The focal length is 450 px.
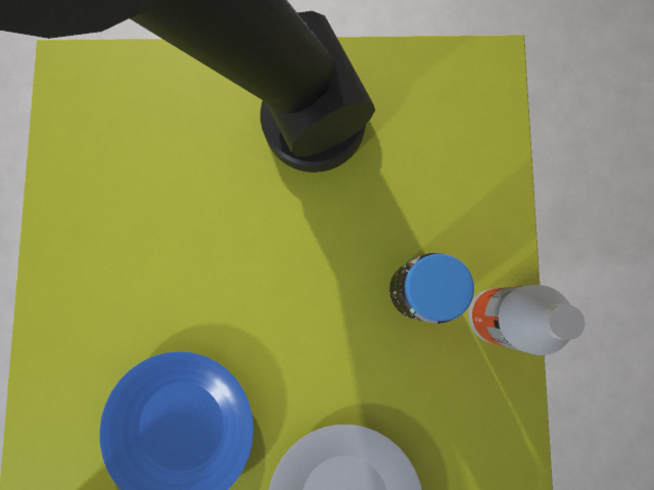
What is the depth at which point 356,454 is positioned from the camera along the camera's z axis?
1.716ft

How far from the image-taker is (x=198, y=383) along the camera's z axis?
0.535 m

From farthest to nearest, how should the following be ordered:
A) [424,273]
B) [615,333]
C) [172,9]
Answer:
[615,333]
[424,273]
[172,9]

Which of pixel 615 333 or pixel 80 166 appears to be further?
pixel 615 333

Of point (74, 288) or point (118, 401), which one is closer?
point (118, 401)

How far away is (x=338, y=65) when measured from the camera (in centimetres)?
44.1

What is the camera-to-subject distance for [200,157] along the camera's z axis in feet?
1.890

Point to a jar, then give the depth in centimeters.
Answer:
(432, 288), 43.3 centimeters

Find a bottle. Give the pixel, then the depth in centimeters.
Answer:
[525,319], 41.2 centimeters

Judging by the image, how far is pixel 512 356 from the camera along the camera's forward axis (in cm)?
54.0

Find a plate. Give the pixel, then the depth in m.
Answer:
[176, 426], 0.531 m

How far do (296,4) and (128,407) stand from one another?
1357 millimetres

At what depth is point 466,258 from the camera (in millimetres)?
556

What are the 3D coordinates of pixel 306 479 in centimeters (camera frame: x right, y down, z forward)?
(-2.4, 27.3, 52.1)

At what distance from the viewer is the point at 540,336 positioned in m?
0.405

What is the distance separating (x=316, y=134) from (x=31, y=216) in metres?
0.389

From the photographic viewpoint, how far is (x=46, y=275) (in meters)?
0.560

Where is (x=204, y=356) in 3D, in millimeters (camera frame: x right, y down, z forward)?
(-143, 131, 524)

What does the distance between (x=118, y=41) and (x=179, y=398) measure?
472 mm

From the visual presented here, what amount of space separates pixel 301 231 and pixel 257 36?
29.2 cm
